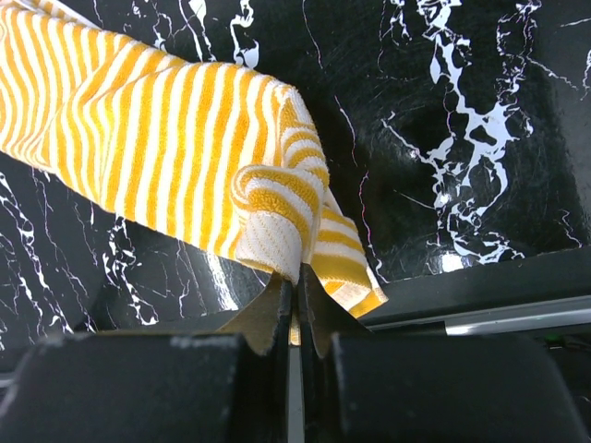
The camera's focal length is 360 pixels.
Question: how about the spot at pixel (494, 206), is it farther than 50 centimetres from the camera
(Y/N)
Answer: N.

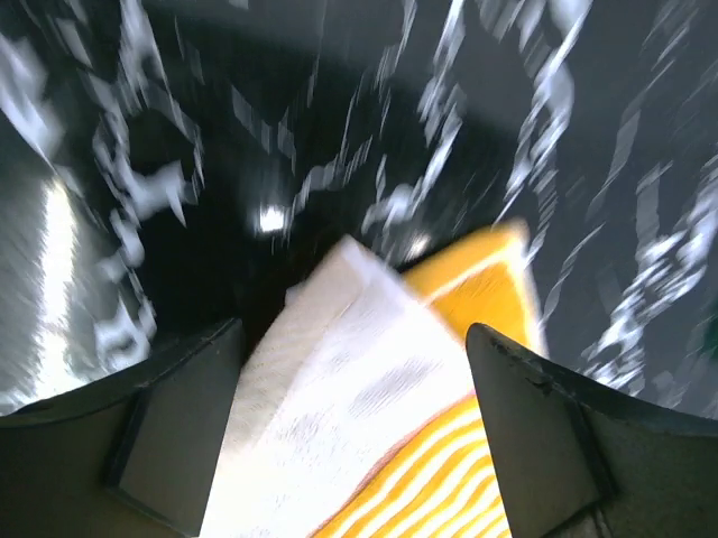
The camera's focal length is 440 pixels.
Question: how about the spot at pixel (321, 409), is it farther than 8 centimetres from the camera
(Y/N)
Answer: Y.

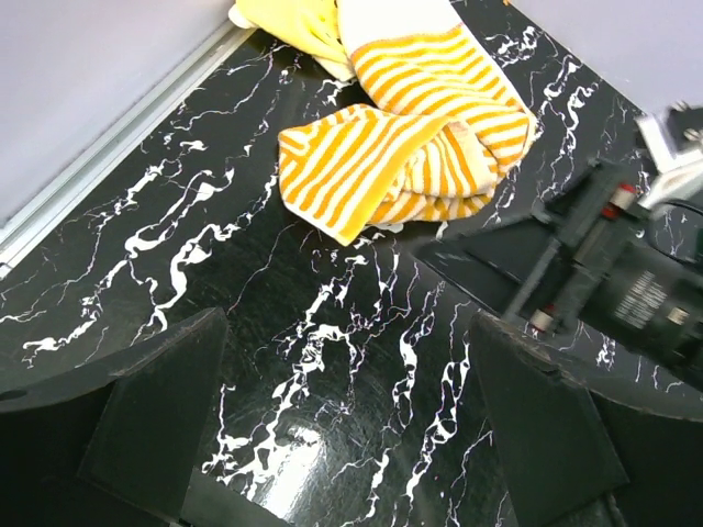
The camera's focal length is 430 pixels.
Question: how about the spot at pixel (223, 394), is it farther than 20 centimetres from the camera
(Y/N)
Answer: Y.

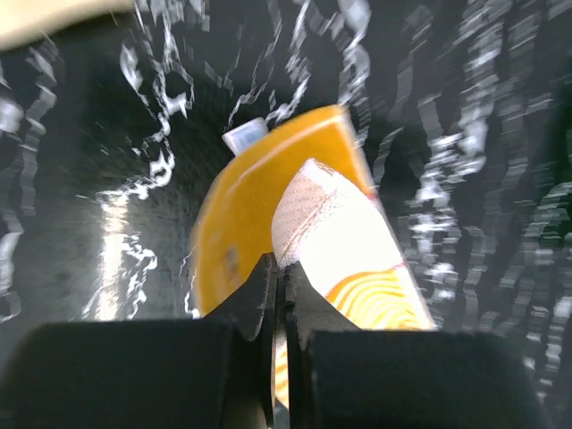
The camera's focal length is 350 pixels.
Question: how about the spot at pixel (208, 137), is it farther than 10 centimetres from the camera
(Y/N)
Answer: Y.

